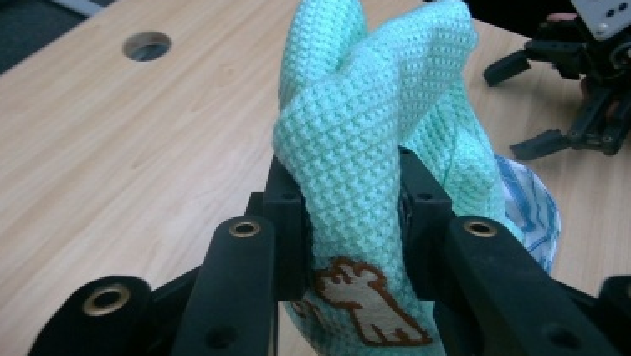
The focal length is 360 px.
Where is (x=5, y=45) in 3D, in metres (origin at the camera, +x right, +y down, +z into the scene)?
(-1.088, -0.465, 1.272)

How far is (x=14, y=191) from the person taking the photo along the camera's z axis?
286 millimetres

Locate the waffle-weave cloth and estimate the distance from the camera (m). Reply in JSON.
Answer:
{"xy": [364, 146], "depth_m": 0.079}

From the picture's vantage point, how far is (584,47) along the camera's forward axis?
0.298 metres

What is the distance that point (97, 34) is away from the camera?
1.270 ft

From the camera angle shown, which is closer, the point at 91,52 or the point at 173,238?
the point at 173,238

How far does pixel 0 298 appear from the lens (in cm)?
24.4

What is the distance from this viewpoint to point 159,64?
1.210ft

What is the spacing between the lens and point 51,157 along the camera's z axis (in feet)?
0.997

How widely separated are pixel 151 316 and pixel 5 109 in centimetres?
37.7

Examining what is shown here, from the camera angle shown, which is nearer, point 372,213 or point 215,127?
point 372,213

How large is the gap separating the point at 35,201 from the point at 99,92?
4.66 inches

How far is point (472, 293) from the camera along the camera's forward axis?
0.209ft

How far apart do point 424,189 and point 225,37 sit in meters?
0.368

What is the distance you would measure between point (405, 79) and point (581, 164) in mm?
324

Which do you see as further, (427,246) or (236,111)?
(236,111)

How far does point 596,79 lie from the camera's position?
0.293 meters

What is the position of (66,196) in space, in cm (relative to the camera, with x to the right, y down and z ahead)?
(-19.8, 1.5, 28.6)
